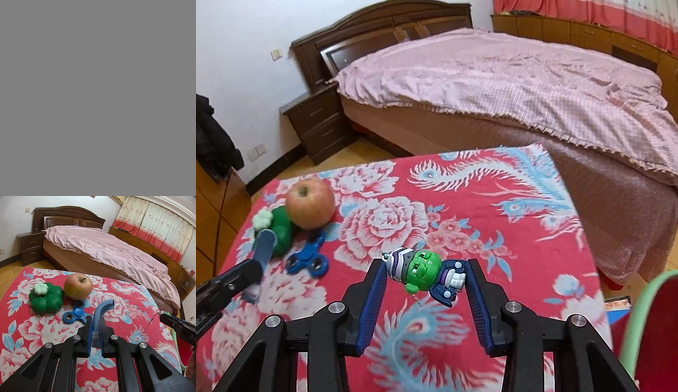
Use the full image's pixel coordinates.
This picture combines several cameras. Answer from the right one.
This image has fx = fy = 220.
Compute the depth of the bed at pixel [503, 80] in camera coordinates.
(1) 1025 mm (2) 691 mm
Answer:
2
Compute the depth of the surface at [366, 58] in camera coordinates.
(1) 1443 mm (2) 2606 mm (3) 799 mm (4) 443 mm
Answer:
1
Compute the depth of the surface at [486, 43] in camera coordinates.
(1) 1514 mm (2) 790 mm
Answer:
1
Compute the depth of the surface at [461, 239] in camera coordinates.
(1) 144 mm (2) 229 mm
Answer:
2
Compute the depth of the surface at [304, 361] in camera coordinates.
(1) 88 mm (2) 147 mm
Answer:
2
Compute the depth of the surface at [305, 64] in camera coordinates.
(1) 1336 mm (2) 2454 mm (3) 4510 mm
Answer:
1
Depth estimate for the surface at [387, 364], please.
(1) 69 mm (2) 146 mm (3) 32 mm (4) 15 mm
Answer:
2
